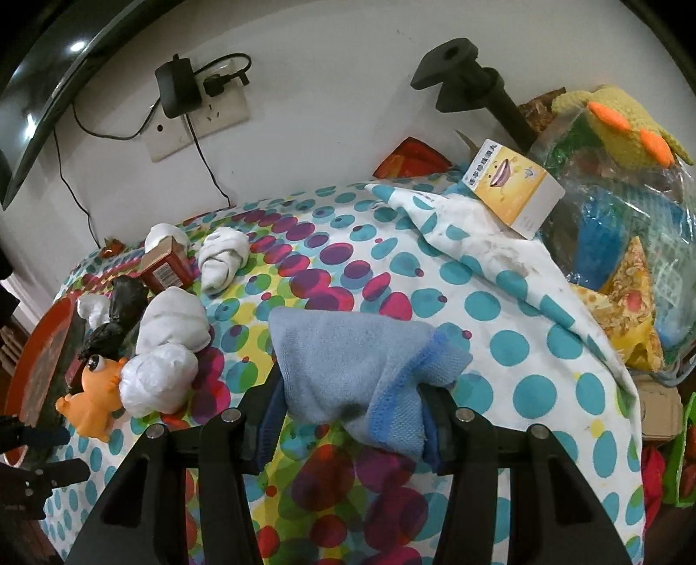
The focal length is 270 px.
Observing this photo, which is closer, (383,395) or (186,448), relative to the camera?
(186,448)

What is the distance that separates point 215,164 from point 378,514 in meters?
0.389

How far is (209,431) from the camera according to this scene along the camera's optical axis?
2.54 inches

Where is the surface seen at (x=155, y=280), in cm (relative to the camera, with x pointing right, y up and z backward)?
(-18.5, 1.4, -21.1)

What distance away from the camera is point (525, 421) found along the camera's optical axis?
9.8cm

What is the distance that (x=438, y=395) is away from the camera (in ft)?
0.281

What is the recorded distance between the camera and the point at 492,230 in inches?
6.66

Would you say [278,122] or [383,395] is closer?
[383,395]

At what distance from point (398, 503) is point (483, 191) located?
21.4 cm

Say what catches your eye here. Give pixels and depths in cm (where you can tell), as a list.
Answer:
- black stand (470, 87): 16.5 cm
- knitted yellow toy (622, 126)
- charger (183, 96): 18.7 cm
- yellow box (513, 187): 15.0 cm
- tablecloth (500, 304): 15.1 cm
- light blue cloth (348, 365): 9.7 cm

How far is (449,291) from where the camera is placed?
0.553 ft

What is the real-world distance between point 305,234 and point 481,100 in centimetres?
21.6

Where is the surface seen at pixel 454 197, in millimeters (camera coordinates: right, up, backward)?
(85, 78, -191)

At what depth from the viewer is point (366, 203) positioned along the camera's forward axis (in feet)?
0.880

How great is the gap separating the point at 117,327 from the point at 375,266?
0.232 m

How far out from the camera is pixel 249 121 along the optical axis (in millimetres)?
254

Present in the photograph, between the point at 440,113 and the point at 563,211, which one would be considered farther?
the point at 440,113

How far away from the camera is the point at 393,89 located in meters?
0.226
